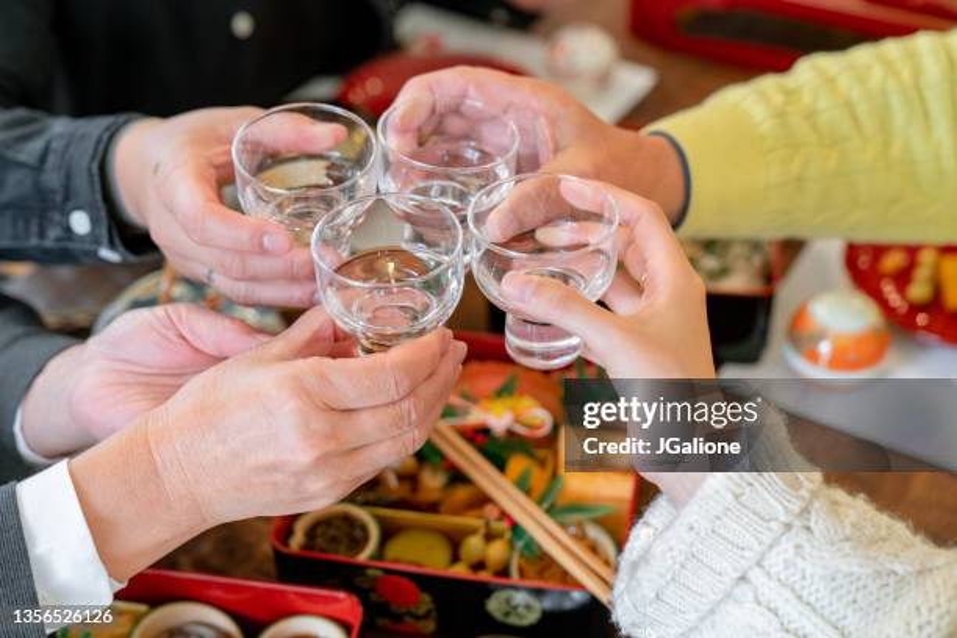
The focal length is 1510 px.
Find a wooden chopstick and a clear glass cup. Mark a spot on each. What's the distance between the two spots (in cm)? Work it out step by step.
Wooden chopstick: at (527, 515), depth ≈ 73.7 cm
Clear glass cup: at (543, 249), depth ≈ 71.5 cm
Offset in the image plane ≈ 12.9 cm
Depth offset = 73.7 - 71.5 = 2.2 cm
Straight-line distance = √(offset in the image plane² + depth offset²) = √(12.9² + 2.2²) = 13.1 cm
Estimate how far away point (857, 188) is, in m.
0.849
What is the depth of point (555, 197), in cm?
70.6
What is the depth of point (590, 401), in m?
0.793
